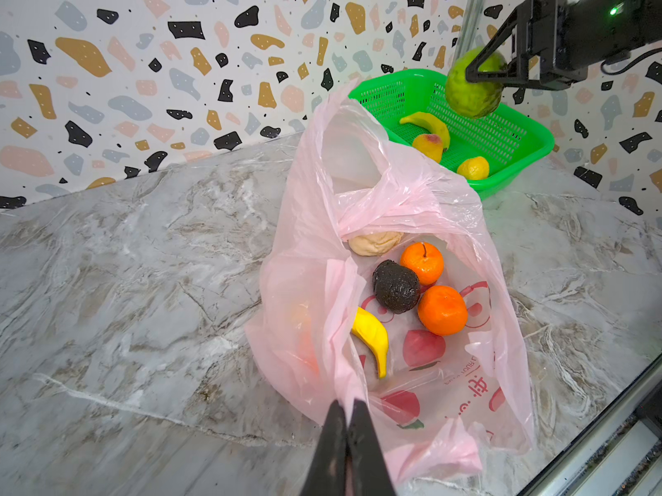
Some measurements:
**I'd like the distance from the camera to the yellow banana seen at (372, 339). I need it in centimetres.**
34.1 cm or so.

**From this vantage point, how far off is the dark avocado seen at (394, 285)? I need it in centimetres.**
Somewhere near 35.4 cm.

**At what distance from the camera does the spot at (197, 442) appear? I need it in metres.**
Estimated at 0.305 m.

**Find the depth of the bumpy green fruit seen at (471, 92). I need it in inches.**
13.9 in.

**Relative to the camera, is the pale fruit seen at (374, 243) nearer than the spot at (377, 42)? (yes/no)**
yes

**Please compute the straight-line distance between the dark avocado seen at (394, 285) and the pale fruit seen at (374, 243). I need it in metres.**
Approximately 0.067 m.

